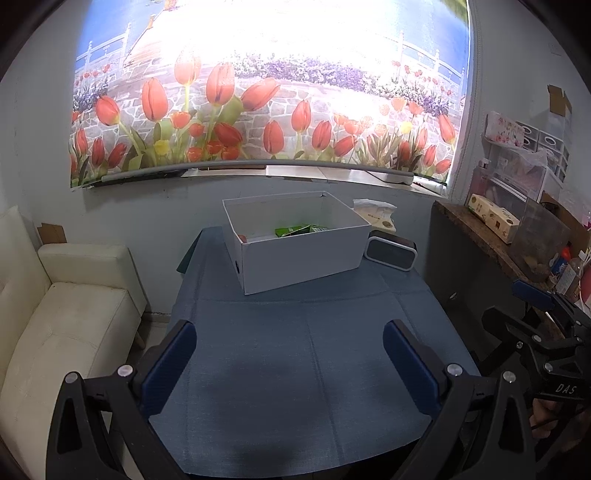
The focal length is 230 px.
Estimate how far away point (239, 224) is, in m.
0.56
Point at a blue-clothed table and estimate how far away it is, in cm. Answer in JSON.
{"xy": [296, 361], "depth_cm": 32.7}
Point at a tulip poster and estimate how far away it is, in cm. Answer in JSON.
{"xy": [259, 92], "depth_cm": 49.9}
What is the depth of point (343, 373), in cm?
31.3
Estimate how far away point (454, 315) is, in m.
1.18
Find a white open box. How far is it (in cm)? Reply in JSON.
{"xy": [298, 255], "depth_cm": 42.9}
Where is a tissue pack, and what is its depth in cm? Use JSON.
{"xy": [376, 214], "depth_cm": 58.8}
